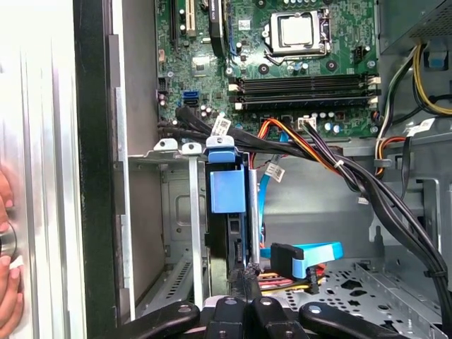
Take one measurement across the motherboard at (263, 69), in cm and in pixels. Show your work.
Real size ~ 24.3 cm
Edge pixels: (158, 69), (376, 69)
Apparent size = 376 - 158 = 218 px
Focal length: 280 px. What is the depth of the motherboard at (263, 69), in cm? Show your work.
Depth = focal length * real size / apparent size = 280 * 24.3 / 218 = 31.2 cm
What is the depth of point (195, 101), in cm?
30.8
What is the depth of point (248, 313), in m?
0.12
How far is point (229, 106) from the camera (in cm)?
31.2
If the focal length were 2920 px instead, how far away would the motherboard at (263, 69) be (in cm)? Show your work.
Depth = focal length * real size / apparent size = 2920 * 24.3 / 218 = 325.5 cm
